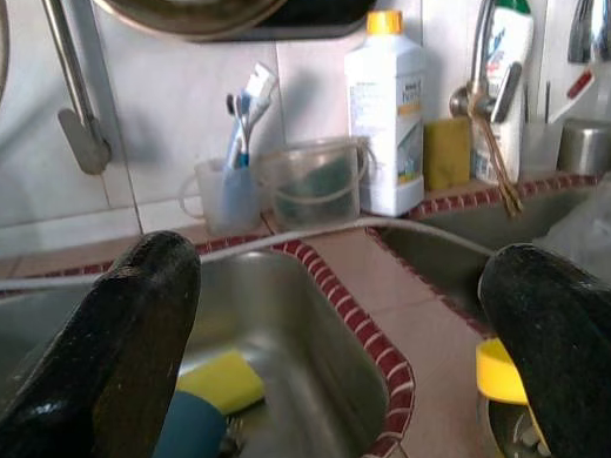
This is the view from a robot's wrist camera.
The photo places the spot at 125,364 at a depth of 2.5 inches.
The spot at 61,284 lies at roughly 19.0 inches from the camera.
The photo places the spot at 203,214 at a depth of 22.0 inches.
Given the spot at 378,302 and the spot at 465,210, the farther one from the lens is the spot at 465,210.
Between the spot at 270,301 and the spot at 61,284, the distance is 8.6 inches.
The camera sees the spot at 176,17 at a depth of 18.4 inches.
